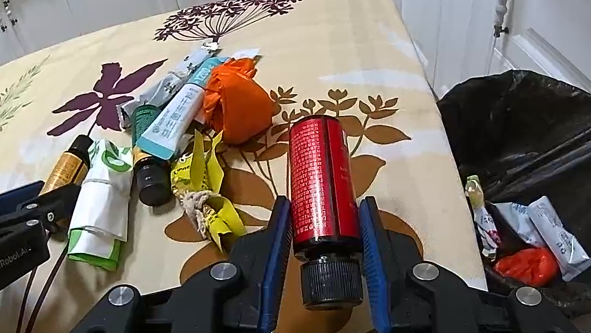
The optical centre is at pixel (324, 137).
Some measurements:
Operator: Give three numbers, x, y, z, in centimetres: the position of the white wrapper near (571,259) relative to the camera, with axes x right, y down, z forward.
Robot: 25.5, 14.2, 26.6
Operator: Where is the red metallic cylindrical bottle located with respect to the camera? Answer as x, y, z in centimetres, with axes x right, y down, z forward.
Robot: -0.2, 2.1, 11.3
